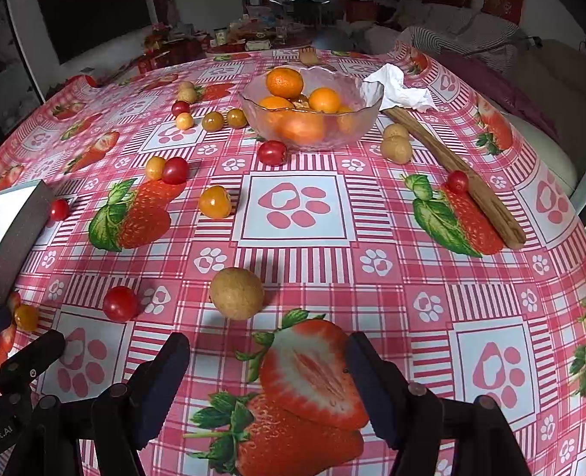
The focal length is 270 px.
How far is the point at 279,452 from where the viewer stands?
87 mm

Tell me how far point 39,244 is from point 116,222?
0.10 meters

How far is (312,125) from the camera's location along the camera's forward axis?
0.18 meters

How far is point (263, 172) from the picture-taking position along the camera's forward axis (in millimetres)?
200

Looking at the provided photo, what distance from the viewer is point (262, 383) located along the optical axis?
0.352 ft

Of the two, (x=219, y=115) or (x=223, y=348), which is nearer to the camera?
(x=223, y=348)

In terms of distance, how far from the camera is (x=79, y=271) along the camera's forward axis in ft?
0.47

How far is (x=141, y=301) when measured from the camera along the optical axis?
0.13 meters

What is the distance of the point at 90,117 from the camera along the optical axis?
353 mm

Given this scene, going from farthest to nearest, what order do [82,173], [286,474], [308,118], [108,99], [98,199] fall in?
[108,99], [82,173], [98,199], [308,118], [286,474]

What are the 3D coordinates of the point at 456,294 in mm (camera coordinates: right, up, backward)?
(99, -30, -135)

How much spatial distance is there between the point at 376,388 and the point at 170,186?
197 millimetres

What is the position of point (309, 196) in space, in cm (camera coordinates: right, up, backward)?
(1.2, 2.9, -18.2)

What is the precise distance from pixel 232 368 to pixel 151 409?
0.06 metres

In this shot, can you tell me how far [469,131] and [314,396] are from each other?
32.1 centimetres

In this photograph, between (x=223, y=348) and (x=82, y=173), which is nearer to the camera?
(x=223, y=348)

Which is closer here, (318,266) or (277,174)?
(318,266)

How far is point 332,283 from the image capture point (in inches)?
5.49

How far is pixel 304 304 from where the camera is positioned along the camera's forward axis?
13.2cm

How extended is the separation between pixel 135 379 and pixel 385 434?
83mm

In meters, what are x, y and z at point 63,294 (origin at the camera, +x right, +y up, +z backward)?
(-0.162, -0.035, -0.133)

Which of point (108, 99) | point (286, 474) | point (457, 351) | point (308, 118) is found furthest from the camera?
point (108, 99)

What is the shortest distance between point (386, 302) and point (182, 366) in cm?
10.5
